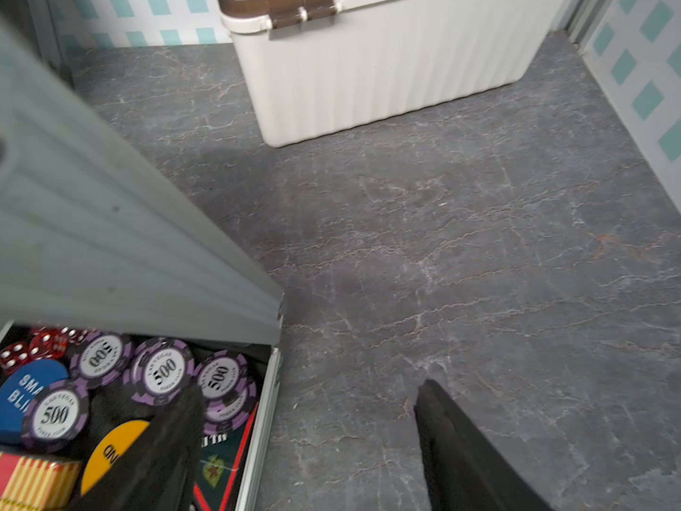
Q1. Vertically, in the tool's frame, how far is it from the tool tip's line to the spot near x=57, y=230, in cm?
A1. up by 6.6cm

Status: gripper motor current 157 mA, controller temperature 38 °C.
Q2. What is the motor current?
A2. 157 mA

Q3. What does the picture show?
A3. An open case of poker chips, dice and cards sits on a grey marbled surface, with a white ribbed bin behind it and dark gripper fingers in front.

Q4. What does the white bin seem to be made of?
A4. It seems to be made of ribbed plastic.

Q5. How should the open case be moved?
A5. Close its lid first and keep it level so the loose chips and dice don't spill out.

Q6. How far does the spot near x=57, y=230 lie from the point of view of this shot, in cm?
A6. 4.9cm

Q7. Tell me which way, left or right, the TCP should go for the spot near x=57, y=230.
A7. left

